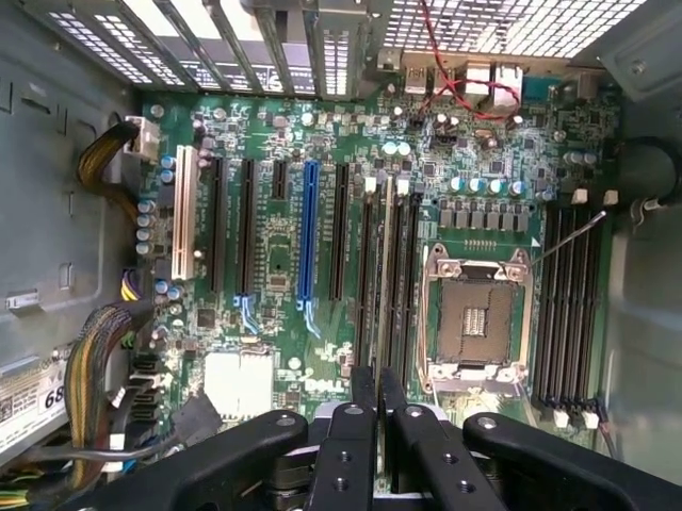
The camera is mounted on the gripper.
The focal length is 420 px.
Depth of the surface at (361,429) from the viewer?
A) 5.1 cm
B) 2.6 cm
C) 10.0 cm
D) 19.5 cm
C)
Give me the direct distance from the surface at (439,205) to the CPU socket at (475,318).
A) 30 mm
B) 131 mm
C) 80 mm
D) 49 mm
C)
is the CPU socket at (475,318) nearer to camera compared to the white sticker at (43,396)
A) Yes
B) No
B)
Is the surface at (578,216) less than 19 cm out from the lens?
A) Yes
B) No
B)
